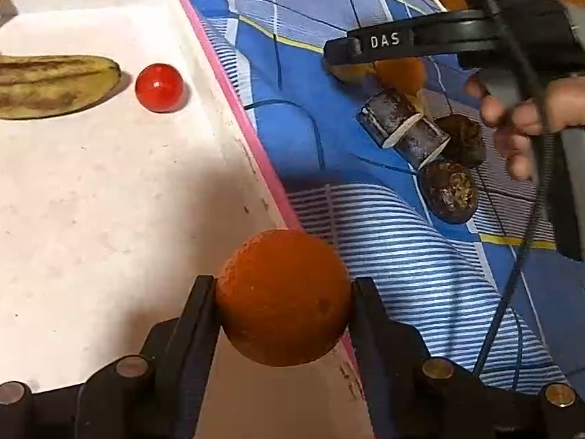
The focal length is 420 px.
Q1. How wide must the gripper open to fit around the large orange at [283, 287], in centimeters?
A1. 3.6

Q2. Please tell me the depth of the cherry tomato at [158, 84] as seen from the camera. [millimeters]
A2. 198

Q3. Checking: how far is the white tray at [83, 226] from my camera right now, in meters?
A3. 0.161

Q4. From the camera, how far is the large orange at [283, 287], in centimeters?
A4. 10.1

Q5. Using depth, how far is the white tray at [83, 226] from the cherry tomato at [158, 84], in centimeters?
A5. 7.9

